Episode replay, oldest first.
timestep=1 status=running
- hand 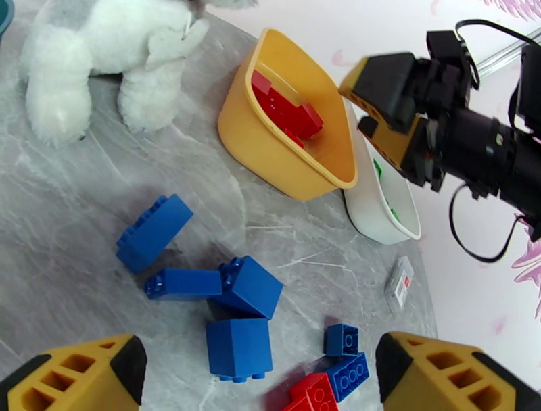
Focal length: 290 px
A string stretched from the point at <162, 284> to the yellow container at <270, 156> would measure 5.9 inches.
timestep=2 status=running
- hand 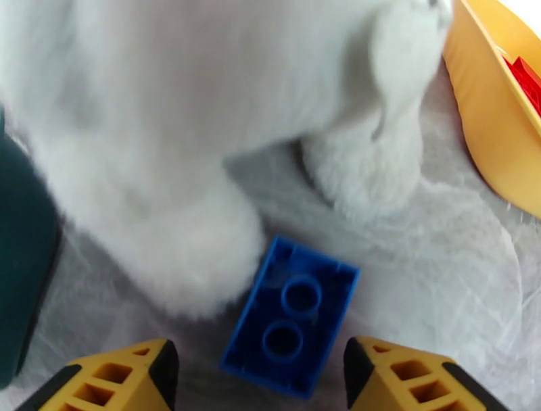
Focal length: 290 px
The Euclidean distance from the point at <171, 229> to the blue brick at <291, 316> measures 1.8 inches.
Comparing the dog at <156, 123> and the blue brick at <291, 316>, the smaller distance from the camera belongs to the dog.
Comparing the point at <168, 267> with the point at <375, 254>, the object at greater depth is the point at <375, 254>.
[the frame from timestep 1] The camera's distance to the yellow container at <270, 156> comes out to 9.9 inches.
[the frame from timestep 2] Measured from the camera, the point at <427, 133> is 5.4 inches away.
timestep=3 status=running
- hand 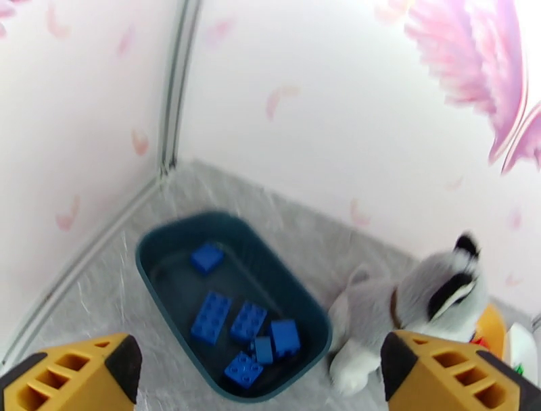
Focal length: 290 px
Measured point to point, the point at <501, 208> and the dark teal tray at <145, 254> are 24.8 inches apart.
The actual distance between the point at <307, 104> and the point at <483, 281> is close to 14.7 inches.
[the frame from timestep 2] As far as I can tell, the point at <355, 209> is 4.2 inches from the camera.
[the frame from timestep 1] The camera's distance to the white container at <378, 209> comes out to 13.6 inches.
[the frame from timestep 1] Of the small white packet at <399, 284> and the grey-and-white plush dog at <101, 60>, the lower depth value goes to the grey-and-white plush dog.
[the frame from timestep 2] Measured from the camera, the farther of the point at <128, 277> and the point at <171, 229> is the point at <128, 277>.
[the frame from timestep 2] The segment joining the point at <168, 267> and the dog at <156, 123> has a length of 2.0 inches.
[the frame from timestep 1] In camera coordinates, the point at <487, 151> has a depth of 5.6 inches.
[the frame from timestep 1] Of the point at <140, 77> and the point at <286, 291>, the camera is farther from the point at <286, 291>.
